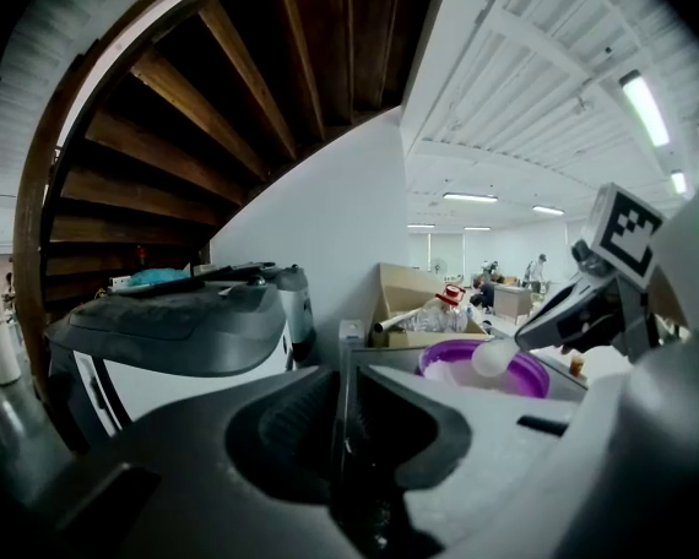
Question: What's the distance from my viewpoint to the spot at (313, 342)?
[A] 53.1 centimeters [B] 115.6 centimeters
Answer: B

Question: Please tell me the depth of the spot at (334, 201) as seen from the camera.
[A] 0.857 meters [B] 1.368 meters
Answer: B

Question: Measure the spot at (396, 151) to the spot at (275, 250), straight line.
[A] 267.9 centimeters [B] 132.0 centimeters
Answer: B

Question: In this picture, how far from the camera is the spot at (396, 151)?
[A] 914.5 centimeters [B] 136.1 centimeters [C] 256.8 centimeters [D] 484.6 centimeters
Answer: B

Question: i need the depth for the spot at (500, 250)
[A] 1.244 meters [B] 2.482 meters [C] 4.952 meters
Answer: C

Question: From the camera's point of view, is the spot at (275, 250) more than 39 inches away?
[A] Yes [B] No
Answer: A

